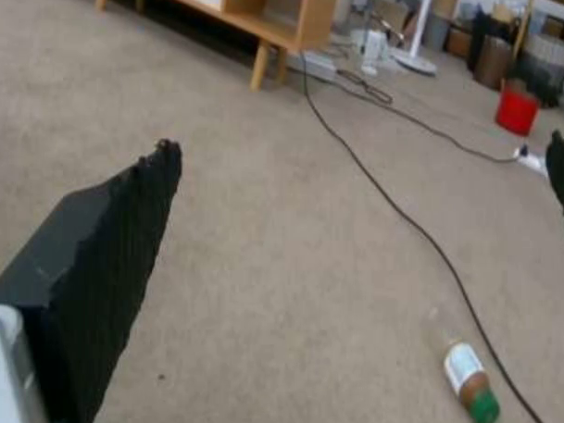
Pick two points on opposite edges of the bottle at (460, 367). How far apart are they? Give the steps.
True size ≈ 4.9 cm
Edges: (446, 375), (478, 359)
Size in the image = sqrt((478 - 446)^2 + (375 - 359)^2) = 36 px
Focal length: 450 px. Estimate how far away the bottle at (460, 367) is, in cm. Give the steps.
Depth = focal length * true size / size in the image = 450 * 4.9 / 36 = 61.2 cm
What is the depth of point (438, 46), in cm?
376.9
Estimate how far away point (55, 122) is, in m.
0.925
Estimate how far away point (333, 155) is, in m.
1.251
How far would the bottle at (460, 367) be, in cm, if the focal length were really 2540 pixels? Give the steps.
Depth = focal length * true size / size in the image = 2540 * 4.9 / 36 = 345.7 cm
